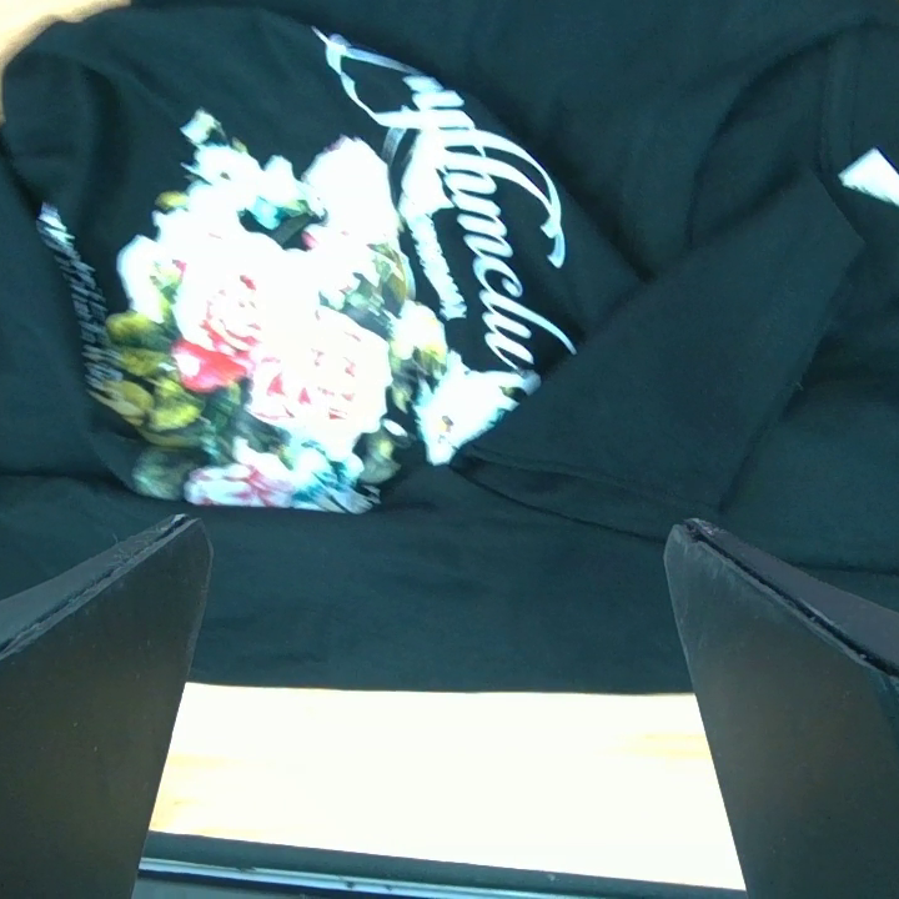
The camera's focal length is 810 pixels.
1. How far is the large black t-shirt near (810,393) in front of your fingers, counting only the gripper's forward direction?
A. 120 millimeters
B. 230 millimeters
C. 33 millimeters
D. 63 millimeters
A
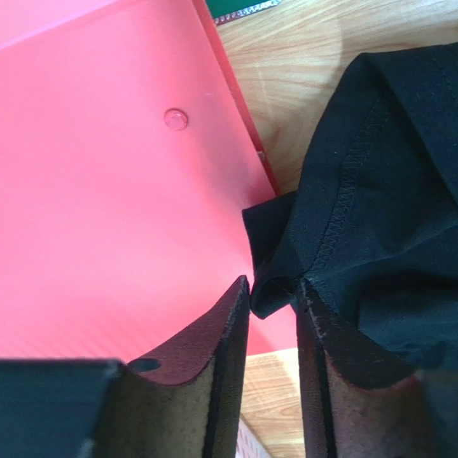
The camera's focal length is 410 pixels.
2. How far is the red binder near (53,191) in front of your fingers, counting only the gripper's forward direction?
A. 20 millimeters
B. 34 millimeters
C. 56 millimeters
B
